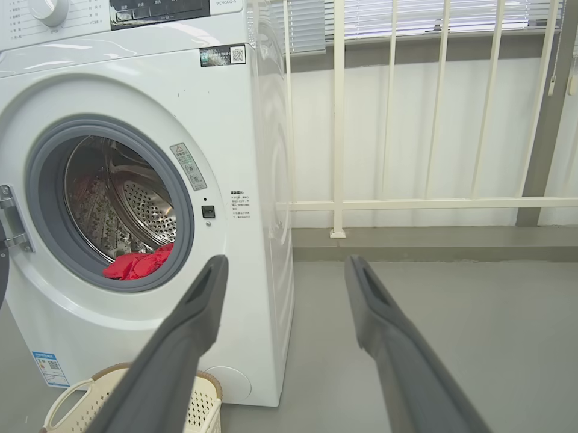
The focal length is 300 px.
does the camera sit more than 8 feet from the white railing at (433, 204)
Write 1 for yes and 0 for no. 0
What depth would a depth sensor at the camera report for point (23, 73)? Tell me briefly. Depth: 1.5 feet.
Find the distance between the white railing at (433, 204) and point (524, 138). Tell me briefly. Close to 1.6 feet.
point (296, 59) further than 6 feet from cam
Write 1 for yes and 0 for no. 0
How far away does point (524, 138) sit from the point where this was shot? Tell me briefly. Roughly 4.5 feet from the viewpoint.
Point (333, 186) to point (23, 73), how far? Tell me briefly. Approximately 3.9 feet.
